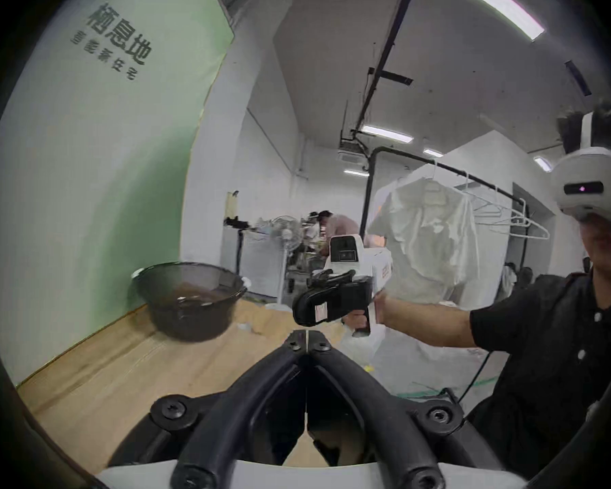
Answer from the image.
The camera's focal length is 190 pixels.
Of the point at (x=410, y=348) and the point at (x=276, y=251), the more distant from the viewpoint is the point at (x=276, y=251).
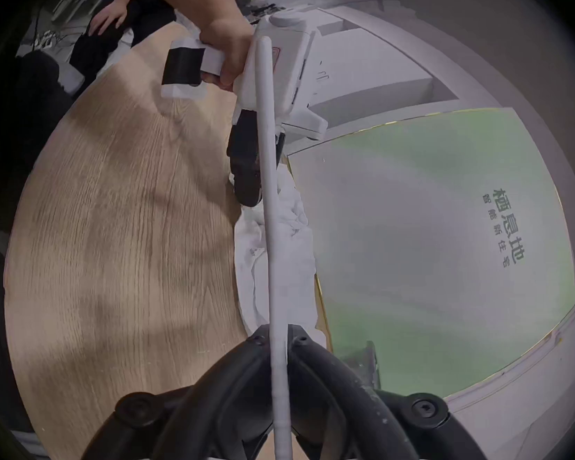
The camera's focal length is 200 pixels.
Of the point at (x=164, y=278) and the point at (x=410, y=317), the more distant from the viewpoint is the point at (x=410, y=317).
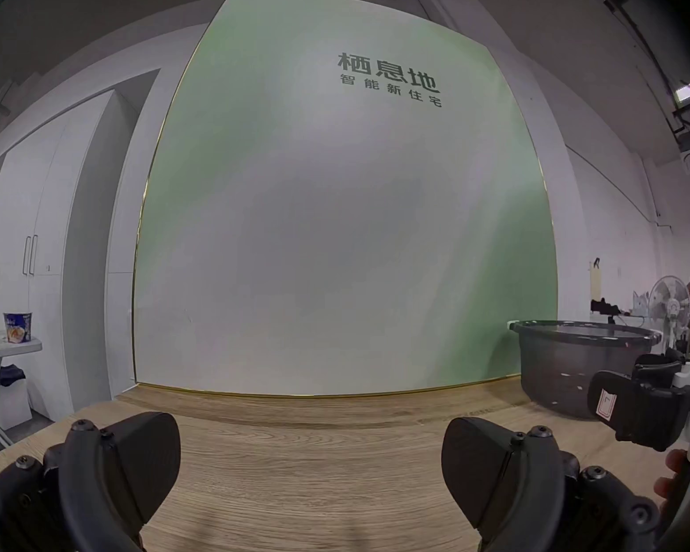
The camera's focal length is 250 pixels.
Of the point at (x=174, y=303) and the point at (x=386, y=193), the more distant from the viewpoint is the point at (x=386, y=193).
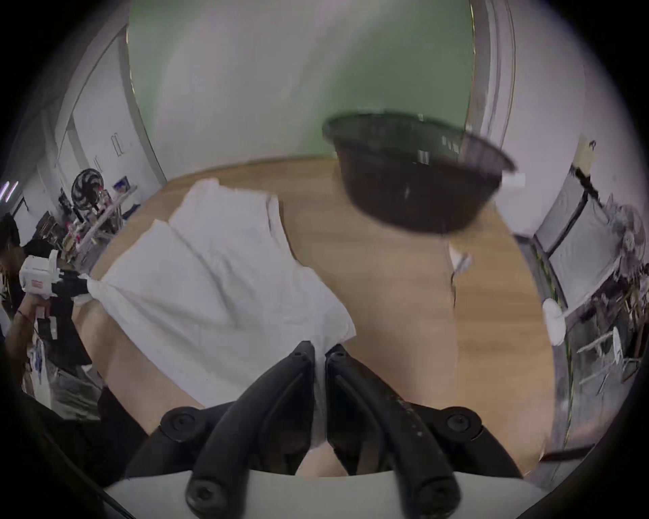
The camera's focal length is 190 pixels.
Of the point at (x=351, y=119) and the point at (x=376, y=351), the more distant from the viewpoint is the point at (x=351, y=119).
